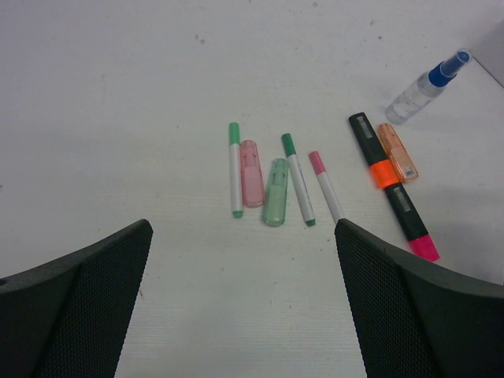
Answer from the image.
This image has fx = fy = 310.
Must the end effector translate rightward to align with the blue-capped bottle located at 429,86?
yep
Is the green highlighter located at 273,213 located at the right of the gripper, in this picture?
yep
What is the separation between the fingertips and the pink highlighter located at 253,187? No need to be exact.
It's 231 millimeters.
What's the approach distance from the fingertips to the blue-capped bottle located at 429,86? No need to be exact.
About 233 millimeters along the axis.
